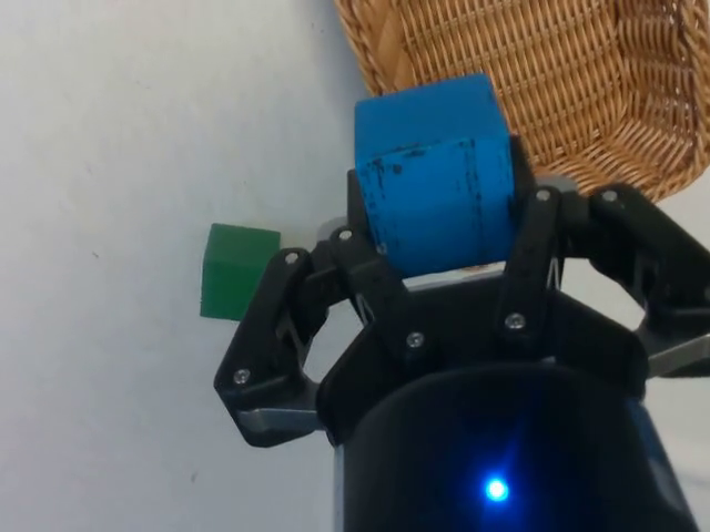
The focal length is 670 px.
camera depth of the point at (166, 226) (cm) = 48.6
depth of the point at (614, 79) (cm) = 43.3
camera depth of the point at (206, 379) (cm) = 56.8
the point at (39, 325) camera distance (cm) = 52.7
